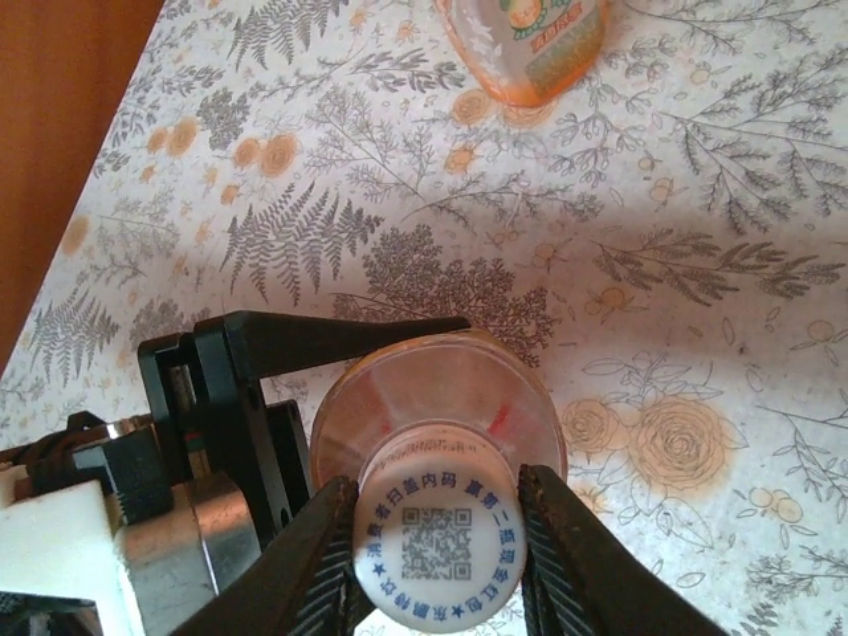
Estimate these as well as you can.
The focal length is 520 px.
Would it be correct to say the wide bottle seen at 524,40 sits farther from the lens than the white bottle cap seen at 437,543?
Yes

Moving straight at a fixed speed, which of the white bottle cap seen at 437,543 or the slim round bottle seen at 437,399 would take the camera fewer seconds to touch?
The white bottle cap

